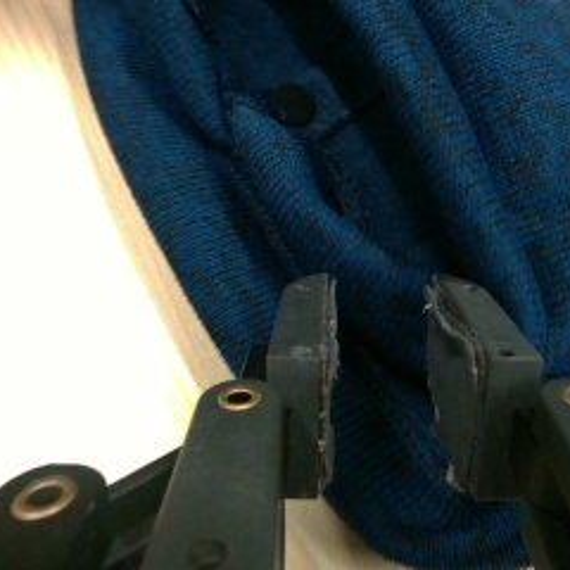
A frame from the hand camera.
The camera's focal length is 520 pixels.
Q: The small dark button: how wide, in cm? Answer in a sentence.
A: Edge to edge, the small dark button spans 1.1 centimeters.
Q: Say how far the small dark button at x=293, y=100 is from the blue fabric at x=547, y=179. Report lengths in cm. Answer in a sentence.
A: The distance from the small dark button to the blue fabric is 6.7 centimeters.
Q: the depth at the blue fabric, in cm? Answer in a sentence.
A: The blue fabric lies at roughly 11.1 centimeters from the camera.
